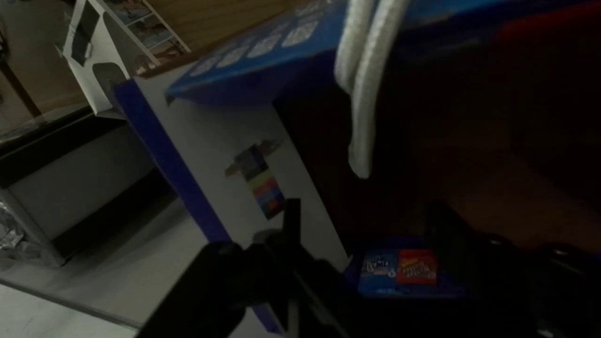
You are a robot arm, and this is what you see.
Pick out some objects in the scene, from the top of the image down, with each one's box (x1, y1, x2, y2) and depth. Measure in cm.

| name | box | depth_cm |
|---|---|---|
| white cardboard box | [62, 0, 189, 118] | 38.9 |
| white cardboard box | [116, 65, 348, 271] | 16.7 |
| red snack packet | [397, 249, 437, 285] | 22.0 |
| blue snack packet | [358, 250, 399, 295] | 22.4 |

